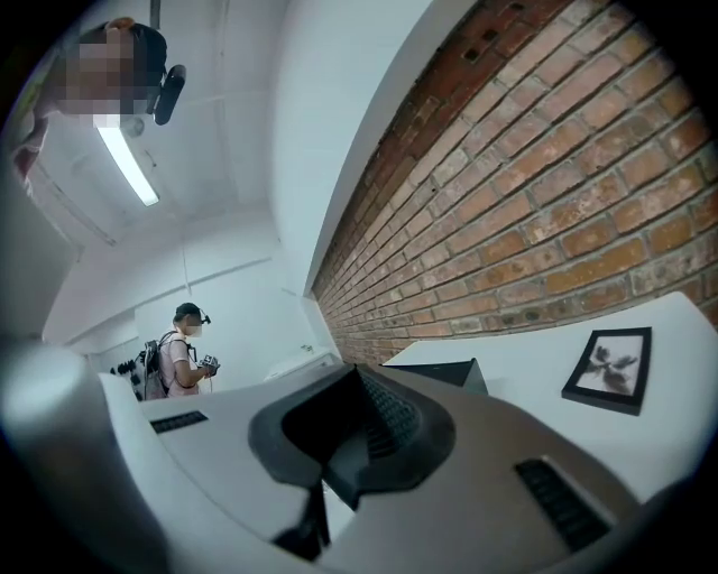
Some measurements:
[request] Pick the nearer of the spot at (487,346) and the spot at (411,176).
[reply] the spot at (487,346)
[request] Is the camera more than 6 inches away from the spot at (465,140)? True or false?
[reply] true
[request] How far apart are the spot at (487,346) and the spot at (273,277) in real space, point to point?
[reply] about 93.8 inches
